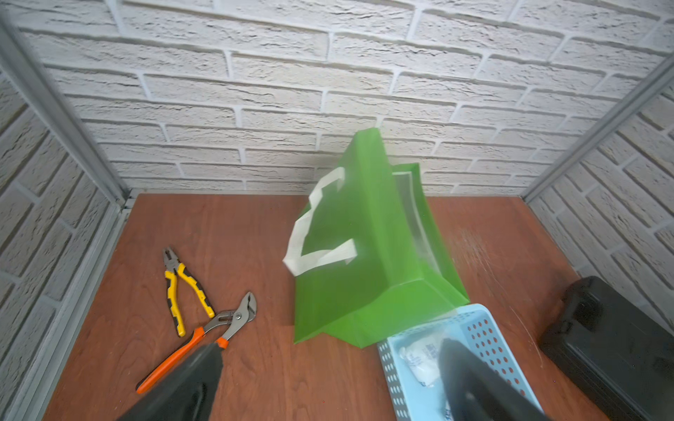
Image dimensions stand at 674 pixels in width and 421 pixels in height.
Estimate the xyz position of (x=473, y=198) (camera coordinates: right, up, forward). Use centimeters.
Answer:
(44.7, 5.6, 74.6)

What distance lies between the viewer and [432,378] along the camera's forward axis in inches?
16.95

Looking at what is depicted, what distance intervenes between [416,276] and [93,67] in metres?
0.58

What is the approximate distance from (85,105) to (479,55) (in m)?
0.75

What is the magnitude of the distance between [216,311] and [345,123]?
1.479 ft

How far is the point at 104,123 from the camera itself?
470 millimetres

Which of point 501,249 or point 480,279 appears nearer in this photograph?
point 480,279

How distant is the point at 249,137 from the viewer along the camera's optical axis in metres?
0.54

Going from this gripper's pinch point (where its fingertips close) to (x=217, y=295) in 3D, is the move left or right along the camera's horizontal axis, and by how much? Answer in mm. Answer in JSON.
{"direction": "left", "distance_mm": 223}

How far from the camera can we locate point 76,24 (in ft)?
1.16

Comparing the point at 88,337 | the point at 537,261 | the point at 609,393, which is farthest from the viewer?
the point at 537,261

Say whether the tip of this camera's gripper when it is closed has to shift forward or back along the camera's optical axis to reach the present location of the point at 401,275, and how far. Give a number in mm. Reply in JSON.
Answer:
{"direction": "forward", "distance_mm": 130}

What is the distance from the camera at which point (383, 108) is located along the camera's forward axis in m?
0.52

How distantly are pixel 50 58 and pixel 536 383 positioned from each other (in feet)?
3.34

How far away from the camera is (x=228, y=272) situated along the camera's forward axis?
49.1 cm

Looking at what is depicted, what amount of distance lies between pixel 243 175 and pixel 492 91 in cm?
61.6

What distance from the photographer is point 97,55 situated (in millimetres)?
381

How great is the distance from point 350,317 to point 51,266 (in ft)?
1.76

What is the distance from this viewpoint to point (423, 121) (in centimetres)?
56.0

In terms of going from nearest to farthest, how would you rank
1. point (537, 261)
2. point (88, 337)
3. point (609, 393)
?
1. point (88, 337)
2. point (609, 393)
3. point (537, 261)

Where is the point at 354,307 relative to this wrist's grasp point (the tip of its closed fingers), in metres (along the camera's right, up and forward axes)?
(0.026, -0.047, 0.177)

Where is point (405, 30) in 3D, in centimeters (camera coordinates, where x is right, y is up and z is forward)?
(12.8, 30.5, 41.1)

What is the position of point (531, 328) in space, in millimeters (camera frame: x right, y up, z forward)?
(446, -233, 525)

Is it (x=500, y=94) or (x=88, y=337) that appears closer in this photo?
(x=88, y=337)

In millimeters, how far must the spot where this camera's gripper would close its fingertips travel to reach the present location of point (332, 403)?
381

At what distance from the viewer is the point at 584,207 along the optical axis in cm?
67.3

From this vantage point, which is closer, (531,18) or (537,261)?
(531,18)
